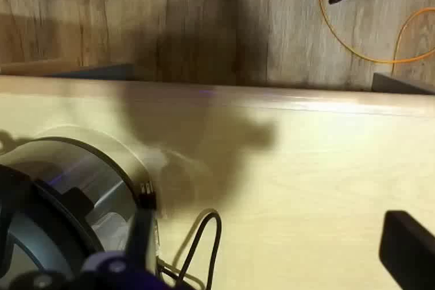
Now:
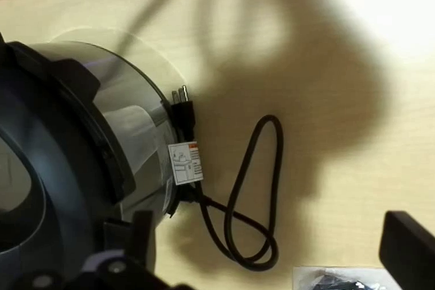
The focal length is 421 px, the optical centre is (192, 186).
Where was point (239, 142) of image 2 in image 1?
[188, 224]
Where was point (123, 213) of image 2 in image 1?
out of view
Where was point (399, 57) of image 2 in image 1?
[304, 182]
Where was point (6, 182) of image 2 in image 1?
hidden
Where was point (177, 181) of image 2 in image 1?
hidden
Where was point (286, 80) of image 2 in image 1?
[226, 186]
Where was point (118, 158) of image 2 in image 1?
hidden
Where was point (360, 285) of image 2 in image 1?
out of view
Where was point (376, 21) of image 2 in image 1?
[290, 157]
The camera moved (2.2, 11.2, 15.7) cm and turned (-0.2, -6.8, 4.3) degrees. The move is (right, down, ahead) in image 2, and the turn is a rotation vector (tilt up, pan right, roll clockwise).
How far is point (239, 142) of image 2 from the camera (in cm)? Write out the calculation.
Same point in image 1: (188, 224)
Lens distortion: small
Without the rotation = (188, 224) rotated by (0.2, 6.8, -4.3) degrees = (241, 221)
Shift in y = 221 − 142 = 79 px
Pixels from centre = 221 − 186 = 35 px
Depth = (focal length × move down − pixels from centre × move ahead) ÷ shift = (421 × 11.2 − 35 × 15.7) ÷ 79 = (4715.2 − 549.5) ÷ 79 = 4165.7 ÷ 79 = 52.7 cm
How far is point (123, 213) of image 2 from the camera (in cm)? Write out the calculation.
Same point in image 1: out of view, so can't triangulate
Depth ≈ 35.9 cm
